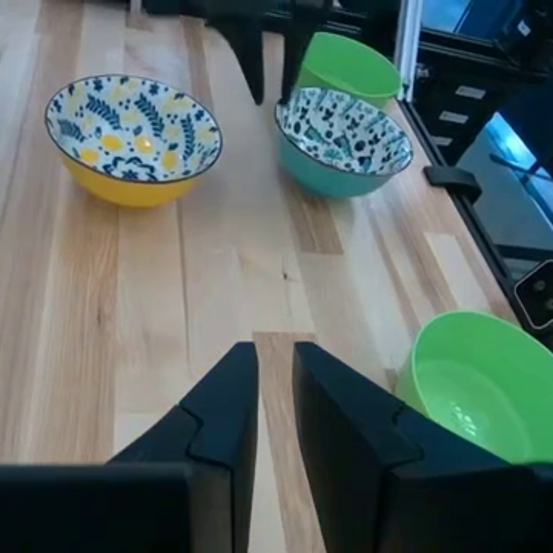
[request] How far laterally do the gripper fingers have to travel to be aligned with the yellow-leaf bowl @ (134, 132)?
[reply] left by 9.0 cm
[request] How far away is the green bowl @ (486, 381) from the hand's fingertips?
[reply] 29.2 cm
[request] Quick check: fingertips to the yellow-leaf bowl @ (134, 132), along the approach axis, how far?
[reply] 31.7 cm
[request] Relative to the gripper's current aim, how far over and up or down is the teal floral bowl @ (346, 148)?
[reply] right by 9.4 cm and up by 1.4 cm
[request] In the wrist image, what vertical offset does the yellow-leaf bowl @ (134, 132) have from the end effector's pointing axis?
[reply] up by 3.2 cm
[request] Approach-axis distance from fingertips to the teal floral bowl @ (346, 148), please.
[reply] 38.1 cm
